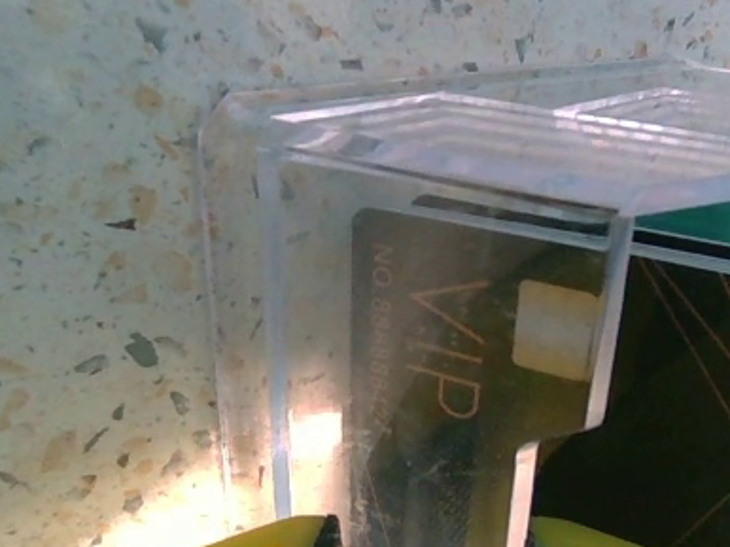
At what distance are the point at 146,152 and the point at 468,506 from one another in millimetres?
58

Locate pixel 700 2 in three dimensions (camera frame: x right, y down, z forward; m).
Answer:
(0.062, -0.050, 0.133)

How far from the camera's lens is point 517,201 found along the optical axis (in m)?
0.081

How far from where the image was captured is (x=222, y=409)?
100 millimetres

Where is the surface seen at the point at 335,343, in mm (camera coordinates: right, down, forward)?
(-4, 10, 101)

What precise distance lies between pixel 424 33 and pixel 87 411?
0.064 metres

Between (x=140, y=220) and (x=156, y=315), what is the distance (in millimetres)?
12

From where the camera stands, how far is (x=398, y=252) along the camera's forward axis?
0.299 feet

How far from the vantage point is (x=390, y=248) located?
9.1 centimetres

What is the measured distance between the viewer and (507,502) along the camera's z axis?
90mm

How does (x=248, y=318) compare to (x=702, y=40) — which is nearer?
(x=248, y=318)

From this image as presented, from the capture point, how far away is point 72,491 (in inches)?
3.58

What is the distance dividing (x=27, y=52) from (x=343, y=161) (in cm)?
3.5

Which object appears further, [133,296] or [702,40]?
[702,40]

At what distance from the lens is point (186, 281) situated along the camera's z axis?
91 millimetres

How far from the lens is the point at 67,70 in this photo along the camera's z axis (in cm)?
7.6

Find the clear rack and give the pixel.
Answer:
(432,133)

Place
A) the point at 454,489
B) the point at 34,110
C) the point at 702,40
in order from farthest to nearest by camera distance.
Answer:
the point at 702,40 → the point at 454,489 → the point at 34,110
